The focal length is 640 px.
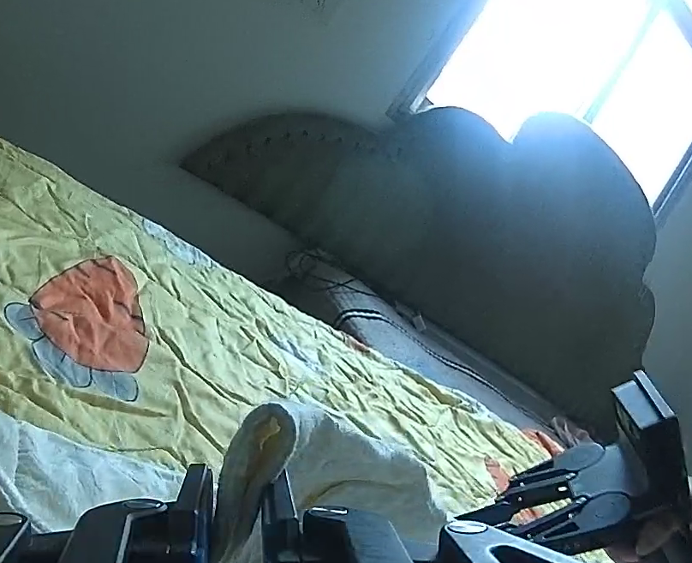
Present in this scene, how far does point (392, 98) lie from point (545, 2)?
586 millimetres

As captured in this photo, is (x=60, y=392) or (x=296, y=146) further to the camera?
(x=296, y=146)

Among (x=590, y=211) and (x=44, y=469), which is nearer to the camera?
(x=44, y=469)

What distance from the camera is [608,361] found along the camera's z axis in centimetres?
221.5

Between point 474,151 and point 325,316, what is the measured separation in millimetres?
658

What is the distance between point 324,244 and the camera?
5.396 feet

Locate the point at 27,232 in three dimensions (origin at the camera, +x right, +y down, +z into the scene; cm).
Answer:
(-25.5, -4.3, 47.2)

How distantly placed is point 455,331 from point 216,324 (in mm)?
1378

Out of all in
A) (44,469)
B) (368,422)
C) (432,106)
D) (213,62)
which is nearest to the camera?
(44,469)

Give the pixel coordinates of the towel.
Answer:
(337, 458)

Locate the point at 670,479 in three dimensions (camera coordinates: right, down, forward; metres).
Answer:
(0.242, 0.137, 0.409)

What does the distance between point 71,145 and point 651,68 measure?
177.8 cm

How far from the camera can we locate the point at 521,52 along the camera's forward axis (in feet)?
5.60

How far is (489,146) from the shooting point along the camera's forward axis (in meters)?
1.70

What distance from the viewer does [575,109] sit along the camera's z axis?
1.84m

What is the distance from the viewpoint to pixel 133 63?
1344 millimetres

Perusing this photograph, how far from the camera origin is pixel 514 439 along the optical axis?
1062mm

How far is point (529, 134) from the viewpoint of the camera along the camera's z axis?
68.00 inches
